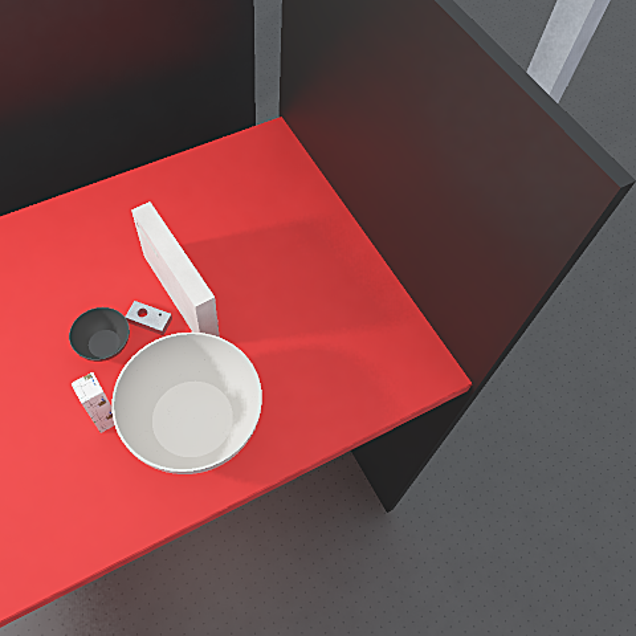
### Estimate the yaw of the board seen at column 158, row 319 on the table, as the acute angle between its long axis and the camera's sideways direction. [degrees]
approx. 20 degrees

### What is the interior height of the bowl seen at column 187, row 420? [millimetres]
approx. 82 mm

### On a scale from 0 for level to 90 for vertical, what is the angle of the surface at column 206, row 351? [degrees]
approx. 66 degrees

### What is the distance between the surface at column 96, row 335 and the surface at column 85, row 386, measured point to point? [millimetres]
approx. 190 mm

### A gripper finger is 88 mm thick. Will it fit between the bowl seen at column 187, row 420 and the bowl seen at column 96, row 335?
no

